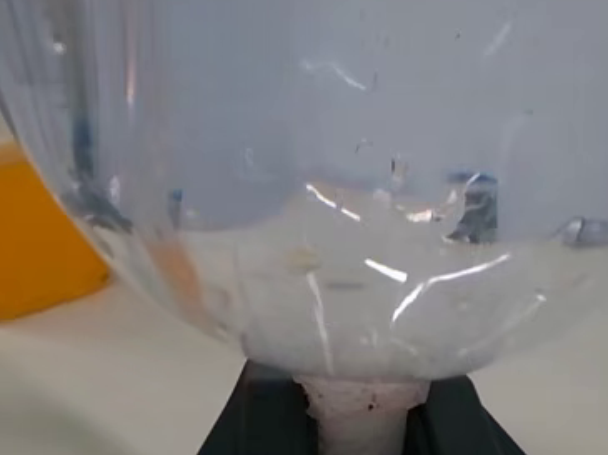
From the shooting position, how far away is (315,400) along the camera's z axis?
0.225 feet

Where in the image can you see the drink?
(14, 234)

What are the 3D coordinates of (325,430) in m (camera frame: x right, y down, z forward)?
(0.002, 0.022, 0.068)

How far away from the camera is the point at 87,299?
0.271 metres

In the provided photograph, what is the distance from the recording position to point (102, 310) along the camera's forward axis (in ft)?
0.857

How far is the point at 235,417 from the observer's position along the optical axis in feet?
0.219

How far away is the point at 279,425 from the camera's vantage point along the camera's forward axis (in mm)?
66

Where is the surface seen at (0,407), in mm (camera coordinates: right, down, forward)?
(-99, 59, 205)

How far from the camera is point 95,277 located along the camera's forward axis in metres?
0.271

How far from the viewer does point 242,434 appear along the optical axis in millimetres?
65

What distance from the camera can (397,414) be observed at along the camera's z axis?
0.069m
